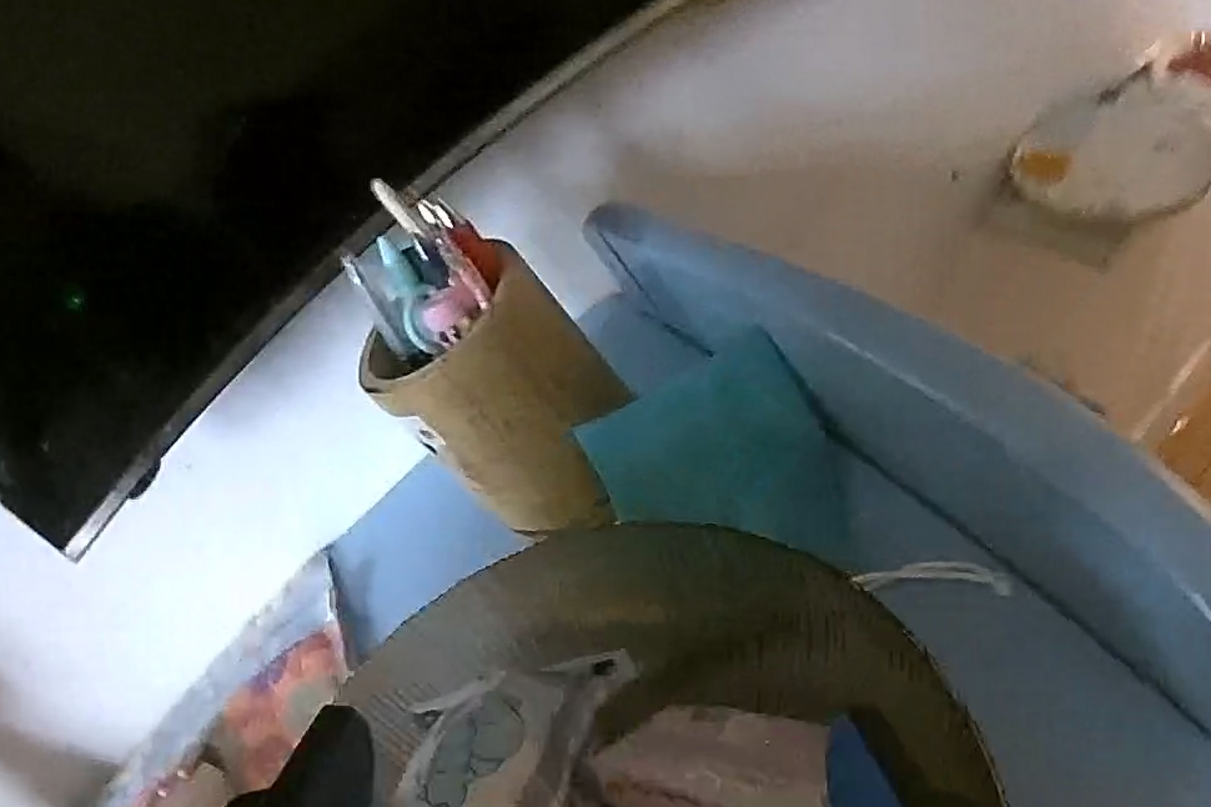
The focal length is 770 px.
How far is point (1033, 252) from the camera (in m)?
0.682
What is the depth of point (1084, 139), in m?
0.573
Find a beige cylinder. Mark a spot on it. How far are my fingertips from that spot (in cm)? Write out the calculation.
Where the fingertips would meet: at (599, 723), depth: about 12.9 cm
Beige cylinder: at (498, 406), depth: about 33.0 cm
Ahead = object depth - fingertip depth = 33.0 - 12.9 = 20.1 cm
Right of the fingertips: about -4.2 cm
Down from the fingertips: about -8.2 cm
Total distance = sqrt(ahead^2 + right^2 + down^2) = sqrt(20.1^2 + (-4.2)^2 + (-8.2)^2) = 22.1 cm
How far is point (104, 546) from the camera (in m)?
0.443
